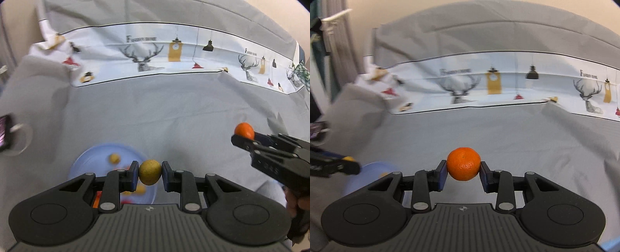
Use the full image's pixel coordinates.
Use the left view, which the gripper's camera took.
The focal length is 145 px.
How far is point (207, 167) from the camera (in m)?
0.365
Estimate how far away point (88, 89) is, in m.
0.470
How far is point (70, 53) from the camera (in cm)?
43.0
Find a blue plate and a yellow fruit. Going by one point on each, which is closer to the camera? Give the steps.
Blue plate: pixel (91, 157), depth ≈ 32.5 cm
Yellow fruit: pixel (150, 175), depth ≈ 13.0 cm
Depths: 13.0 < 32.5
Closer to the camera: yellow fruit
